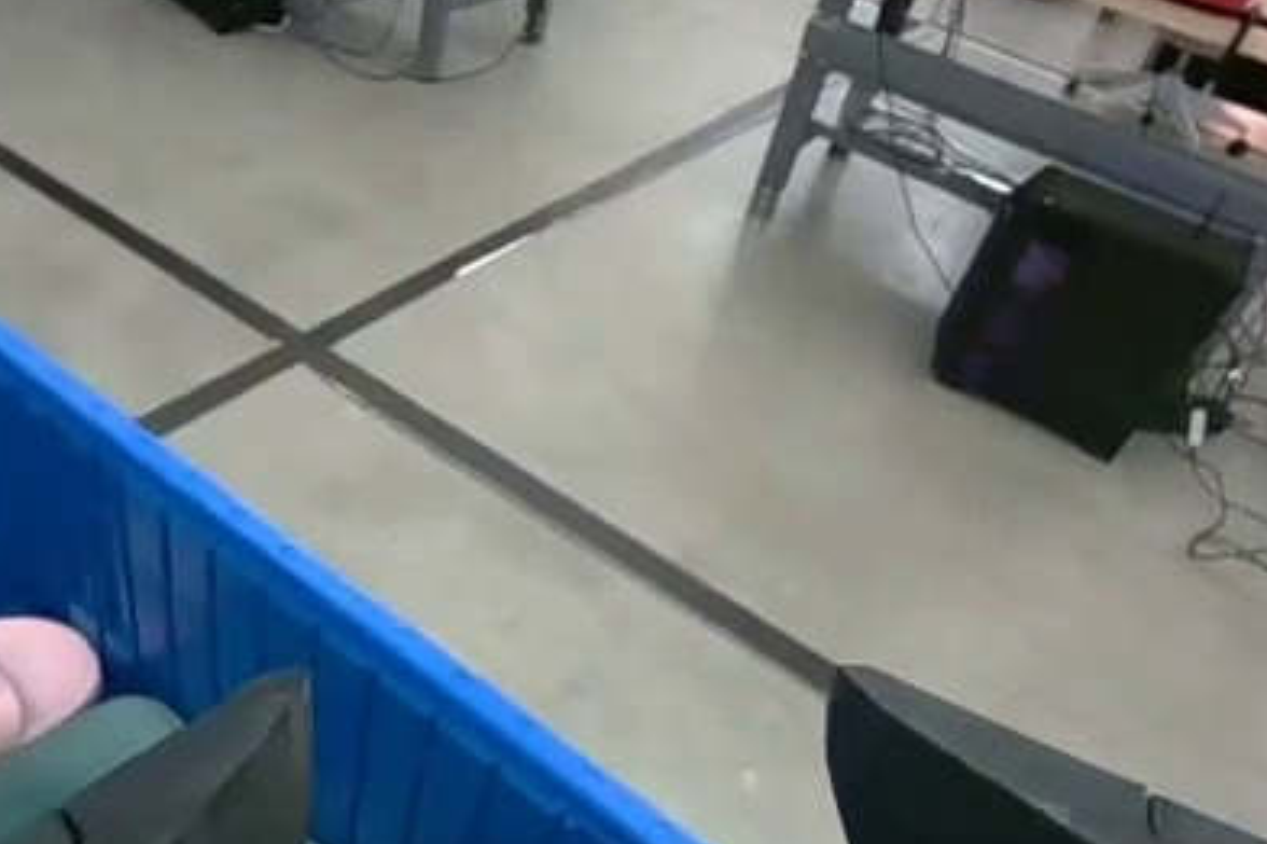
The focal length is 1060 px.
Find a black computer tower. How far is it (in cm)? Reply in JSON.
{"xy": [1100, 289], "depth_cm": 225.8}
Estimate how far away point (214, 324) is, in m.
2.342
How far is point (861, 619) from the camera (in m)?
1.974
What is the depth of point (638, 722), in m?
1.746
